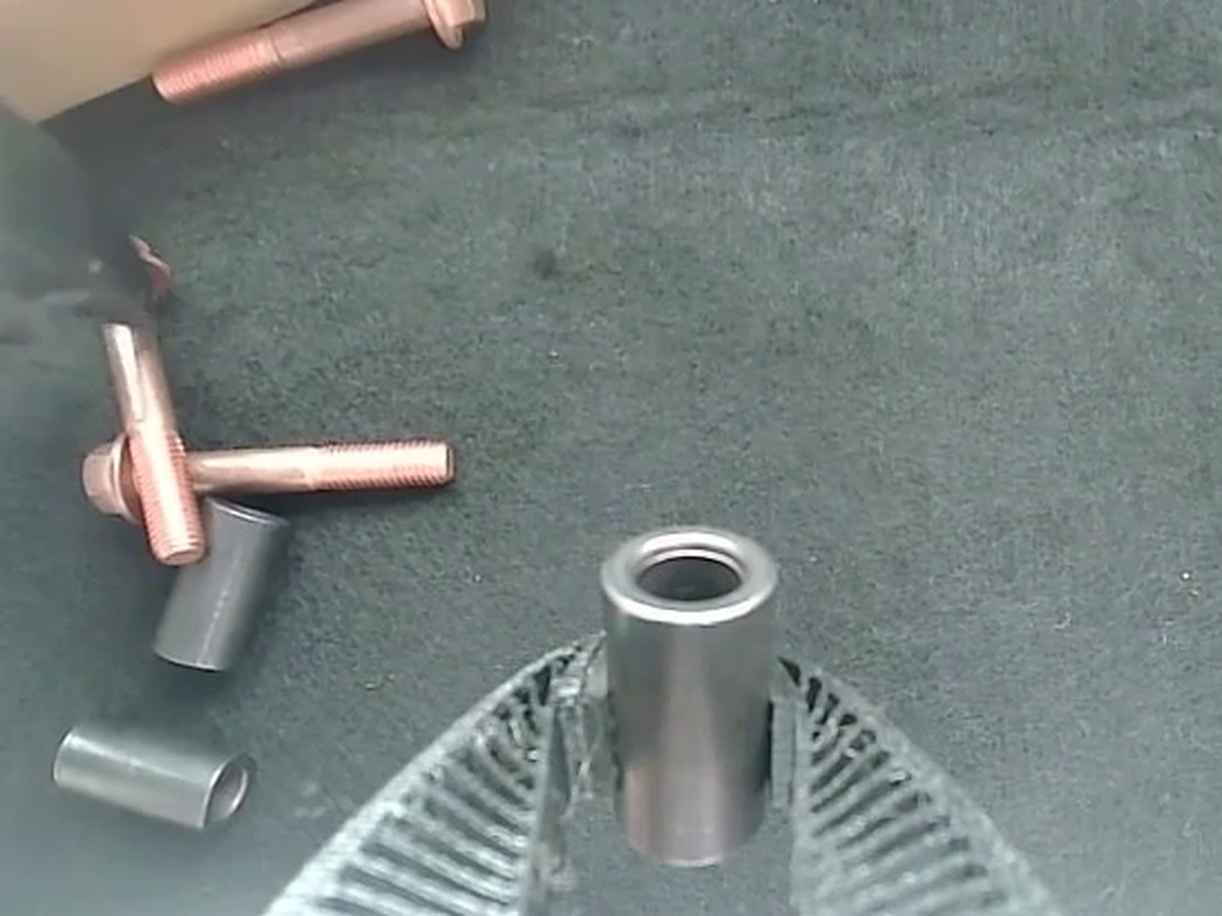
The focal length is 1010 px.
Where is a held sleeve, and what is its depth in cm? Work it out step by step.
Location: (691, 709)
Endpoints: (690, 528), (690, 865)
Size in the image = 865 - 528 = 337 px
Physical size ≈ 4.1 cm
Distance from the camera = focal length × physical size / size in the image = 1010 × 4.1 / 337 = 12.3 cm
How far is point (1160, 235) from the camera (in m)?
0.223
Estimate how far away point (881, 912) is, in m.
0.087
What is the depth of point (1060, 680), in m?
0.218
